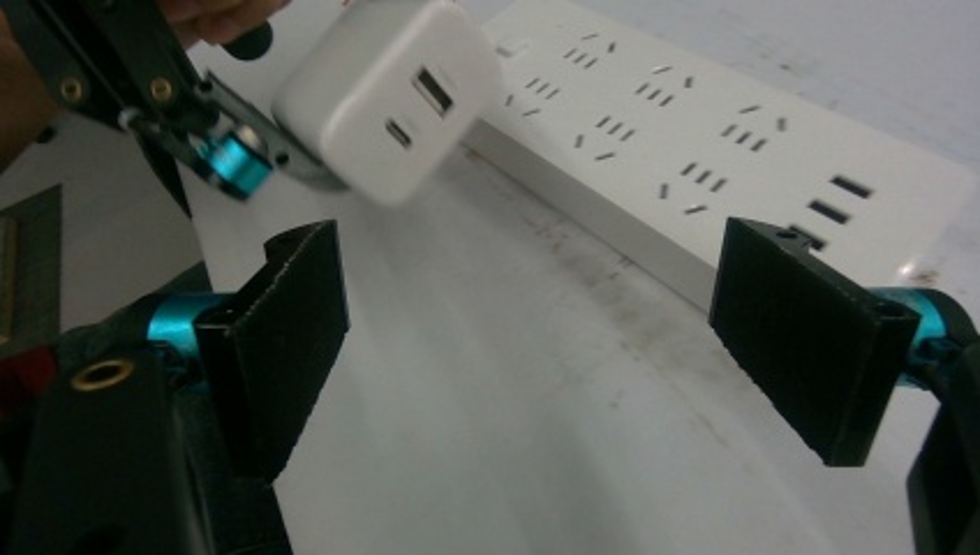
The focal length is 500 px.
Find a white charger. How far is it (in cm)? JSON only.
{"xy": [389, 89], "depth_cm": 12.3}
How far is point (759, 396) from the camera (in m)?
0.172
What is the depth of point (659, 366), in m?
0.183
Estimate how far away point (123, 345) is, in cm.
7.9
